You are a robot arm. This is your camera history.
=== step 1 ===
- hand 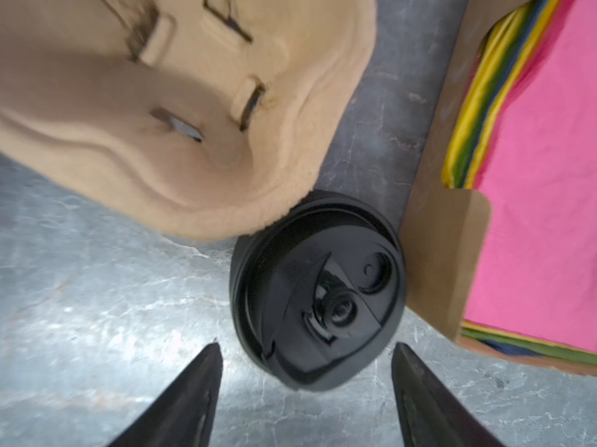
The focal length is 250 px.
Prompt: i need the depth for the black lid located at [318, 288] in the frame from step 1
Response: 102 millimeters

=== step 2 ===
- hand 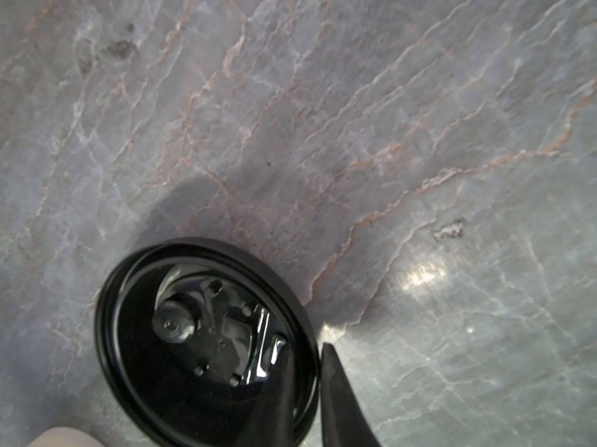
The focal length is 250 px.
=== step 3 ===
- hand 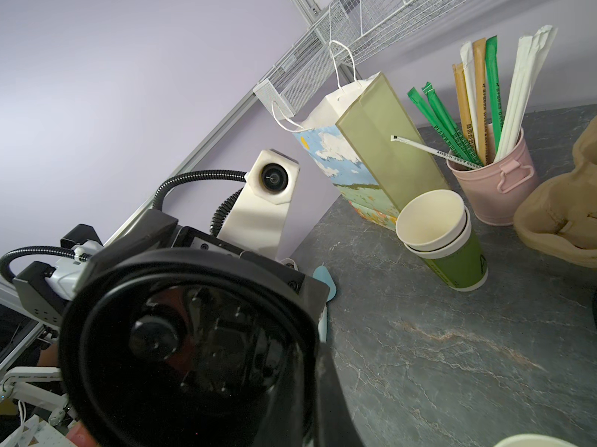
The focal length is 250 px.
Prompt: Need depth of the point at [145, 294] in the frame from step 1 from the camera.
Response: 132 millimeters

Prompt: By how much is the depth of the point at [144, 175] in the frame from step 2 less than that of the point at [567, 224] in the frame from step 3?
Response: 193 millimeters

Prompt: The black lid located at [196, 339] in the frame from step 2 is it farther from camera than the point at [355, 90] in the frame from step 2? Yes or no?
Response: yes

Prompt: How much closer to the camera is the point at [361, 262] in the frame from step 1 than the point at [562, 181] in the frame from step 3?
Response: 187 millimeters

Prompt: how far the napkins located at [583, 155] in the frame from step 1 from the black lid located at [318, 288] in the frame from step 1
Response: 144 millimeters

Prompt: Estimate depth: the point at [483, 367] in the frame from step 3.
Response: 295 millimeters

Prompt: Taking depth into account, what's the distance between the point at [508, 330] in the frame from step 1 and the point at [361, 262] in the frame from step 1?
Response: 85 millimeters

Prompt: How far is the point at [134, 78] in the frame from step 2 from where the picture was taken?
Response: 98 millimeters

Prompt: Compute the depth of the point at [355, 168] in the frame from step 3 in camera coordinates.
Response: 425 millimeters

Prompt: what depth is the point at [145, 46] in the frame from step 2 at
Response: 94 millimeters

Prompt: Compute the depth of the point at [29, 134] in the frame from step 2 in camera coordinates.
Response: 111 millimeters

